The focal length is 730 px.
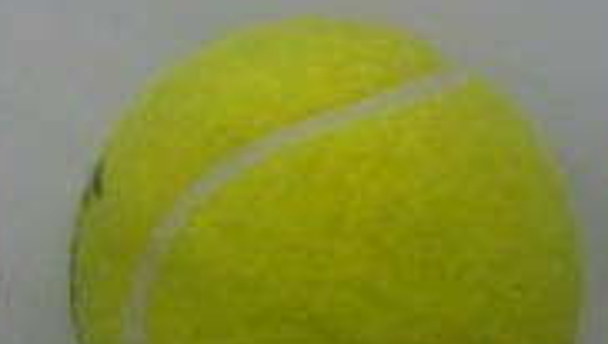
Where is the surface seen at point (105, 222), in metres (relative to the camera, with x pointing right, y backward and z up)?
(-0.023, -0.084, -0.006)

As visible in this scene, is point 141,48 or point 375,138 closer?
point 375,138

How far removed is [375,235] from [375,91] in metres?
0.017

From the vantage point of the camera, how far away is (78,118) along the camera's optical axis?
154 mm

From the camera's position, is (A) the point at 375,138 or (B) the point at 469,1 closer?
(A) the point at 375,138

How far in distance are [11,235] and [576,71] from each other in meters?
0.131

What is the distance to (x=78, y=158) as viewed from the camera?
0.487 feet

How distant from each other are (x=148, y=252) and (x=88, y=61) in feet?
0.310

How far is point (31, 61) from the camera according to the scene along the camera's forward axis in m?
0.160

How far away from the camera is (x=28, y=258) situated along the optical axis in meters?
0.137

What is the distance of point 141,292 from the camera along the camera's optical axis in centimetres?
8.0

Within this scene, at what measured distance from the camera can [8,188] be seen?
143 millimetres

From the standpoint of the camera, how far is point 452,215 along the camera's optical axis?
0.079 metres

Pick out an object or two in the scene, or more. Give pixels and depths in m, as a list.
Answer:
- tennis ball (332, 272): 0.076 m

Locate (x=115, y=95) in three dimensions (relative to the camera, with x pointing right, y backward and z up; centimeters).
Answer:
(-4.2, -15.8, 1.7)

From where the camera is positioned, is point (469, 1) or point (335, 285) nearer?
point (335, 285)

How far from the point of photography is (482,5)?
18.4 centimetres

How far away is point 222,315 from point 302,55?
0.031 m
